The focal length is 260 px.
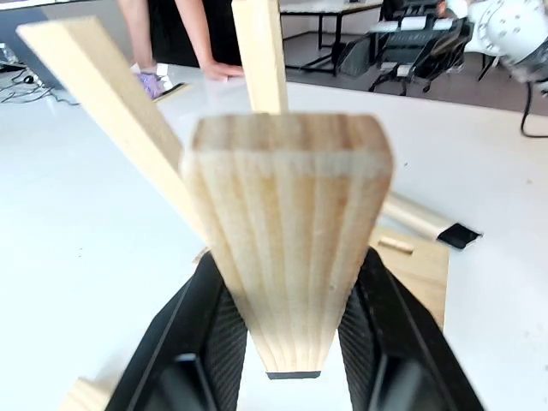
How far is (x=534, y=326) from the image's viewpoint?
9.07 inches

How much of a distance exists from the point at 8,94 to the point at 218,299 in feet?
4.176

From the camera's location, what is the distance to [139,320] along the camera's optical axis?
25.4cm

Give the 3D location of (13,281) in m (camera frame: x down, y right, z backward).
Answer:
(0.067, -0.307, -0.291)

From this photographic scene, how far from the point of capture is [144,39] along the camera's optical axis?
0.843 metres

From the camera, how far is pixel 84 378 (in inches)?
8.56

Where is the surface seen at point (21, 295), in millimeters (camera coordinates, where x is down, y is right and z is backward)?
(79, -282, -277)

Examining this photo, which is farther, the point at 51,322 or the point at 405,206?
the point at 405,206

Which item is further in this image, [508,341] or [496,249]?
[496,249]

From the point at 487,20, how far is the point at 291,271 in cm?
38.0

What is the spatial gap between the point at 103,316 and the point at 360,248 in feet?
0.970

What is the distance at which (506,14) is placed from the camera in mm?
263

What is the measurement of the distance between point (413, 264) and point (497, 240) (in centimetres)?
13.7

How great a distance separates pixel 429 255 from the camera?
0.867 ft

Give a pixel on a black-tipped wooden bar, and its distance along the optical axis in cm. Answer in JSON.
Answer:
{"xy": [286, 247], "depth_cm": 5.2}

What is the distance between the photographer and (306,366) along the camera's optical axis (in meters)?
0.103

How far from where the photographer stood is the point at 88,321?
0.254 metres

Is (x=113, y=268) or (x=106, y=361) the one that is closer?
(x=106, y=361)
